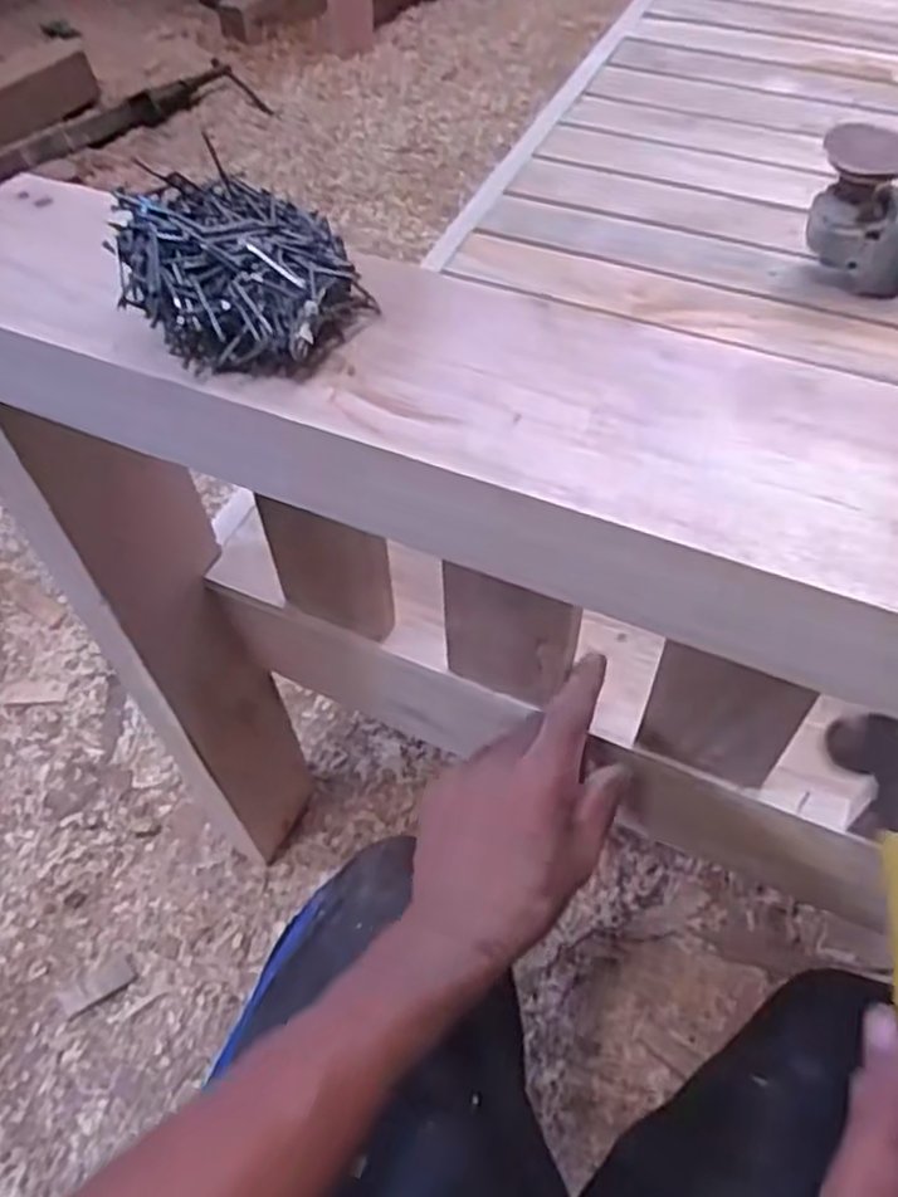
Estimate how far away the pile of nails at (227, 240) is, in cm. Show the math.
Edge pixels: (137, 161), (339, 344)
Real span ≈ 9.7 cm
Span in pixels = √((339 - 137)² + (344 - 161)²) = 273 px
Focal length ≈ 880 px
Depth = focal length · real span / span in pixels = 880 · 9.7 / 273 = 31.3 cm
